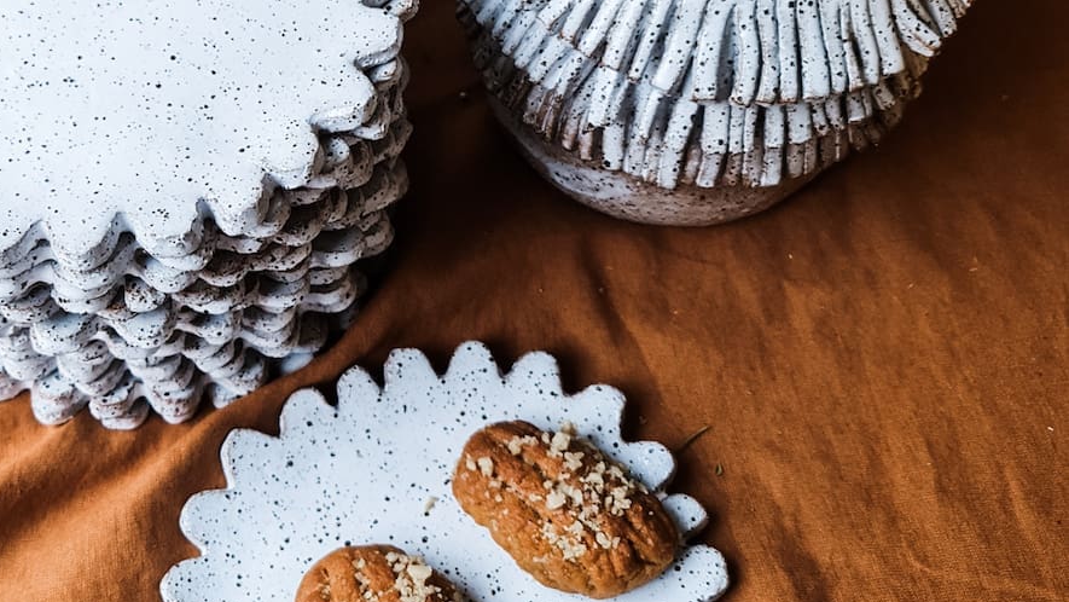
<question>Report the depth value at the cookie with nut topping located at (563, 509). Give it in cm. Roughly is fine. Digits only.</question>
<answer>54</answer>
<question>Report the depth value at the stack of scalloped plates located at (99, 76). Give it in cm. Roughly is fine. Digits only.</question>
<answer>51</answer>
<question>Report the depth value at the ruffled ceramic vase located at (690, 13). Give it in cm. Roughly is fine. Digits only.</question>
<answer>52</answer>
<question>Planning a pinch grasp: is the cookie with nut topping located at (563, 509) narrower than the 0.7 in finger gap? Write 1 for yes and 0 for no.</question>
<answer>0</answer>
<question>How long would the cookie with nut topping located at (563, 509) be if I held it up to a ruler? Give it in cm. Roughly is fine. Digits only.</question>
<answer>7</answer>
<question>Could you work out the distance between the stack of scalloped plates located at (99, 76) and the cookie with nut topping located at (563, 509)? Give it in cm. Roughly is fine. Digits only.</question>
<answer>18</answer>
